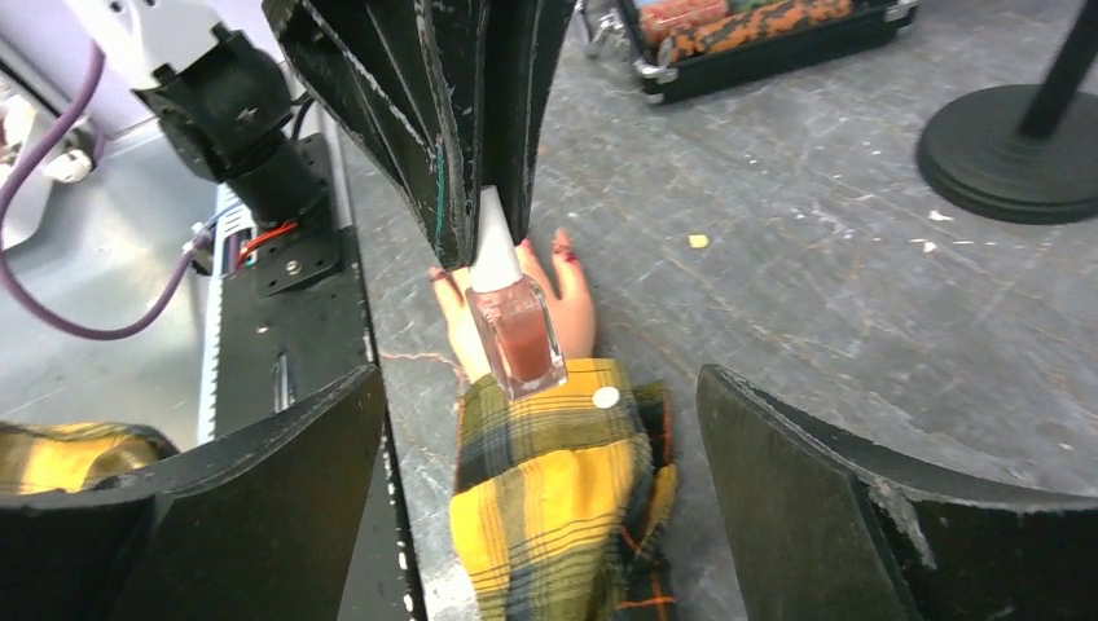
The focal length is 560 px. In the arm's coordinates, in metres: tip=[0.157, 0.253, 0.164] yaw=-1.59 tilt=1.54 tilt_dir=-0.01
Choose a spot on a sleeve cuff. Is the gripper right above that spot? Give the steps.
Sleeve cuff: at (557, 479)
Going straight down, the gripper lands at: (599, 498)
Offset right in the picture ≈ -0.018 m
Offset up in the picture ≈ 0.012 m
Picture right, in the arm's axes = (cos(yaw), sin(yaw)) = (cos(-1.59), sin(-1.59)) = (-0.019, -1.000)
Picture up, in the arm's axes = (-sin(yaw), cos(yaw)) = (1.000, -0.019)
Move = offset right × picture right + offset up × picture up = -0.018 × (-0.019, -1.000) + 0.012 × (1.000, -0.019) = (0.012, 0.018) m
Target = tip + move = (0.157, 0.253) + (0.012, 0.018) = (0.169, 0.271) m
Distance to move = √(0.012² + 0.018²) = 0.022 m
Lined up (within 0.02 m)? 0.022 ≥ 0.02, so no
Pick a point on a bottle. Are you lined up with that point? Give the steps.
Bottle: at (518, 334)
Going straight down, the gripper lands at: (599, 498)
Offset right in the picture ≈ -0.008 m
Offset up in the picture ≈ 0.019 m
Picture right, in the arm's axes = (cos(yaw), sin(yaw)) = (cos(-1.59), sin(-1.59)) = (-0.019, -1.000)
Picture up, in the arm's axes = (-sin(yaw), cos(yaw)) = (1.000, -0.019)
Move = offset right × picture right + offset up × picture up = -0.008 × (-0.019, -1.000) + 0.019 × (1.000, -0.019) = (0.019, 0.008) m
Target = tip + move = (0.157, 0.253) + (0.019, 0.008) = (0.176, 0.261) m
Distance to move = √(0.019² + 0.008²) = 0.021 m
Lined up (within 0.02 m)? 0.021 ≥ 0.02, so no
